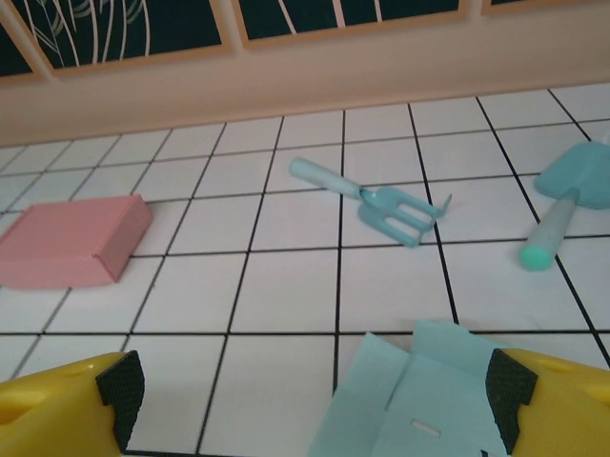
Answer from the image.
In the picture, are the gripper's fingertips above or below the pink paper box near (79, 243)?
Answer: below
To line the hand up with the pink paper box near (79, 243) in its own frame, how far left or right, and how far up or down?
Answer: left by 245 mm / down by 117 mm
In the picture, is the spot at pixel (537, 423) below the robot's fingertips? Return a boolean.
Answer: true
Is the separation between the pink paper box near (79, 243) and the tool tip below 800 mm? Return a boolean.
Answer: true
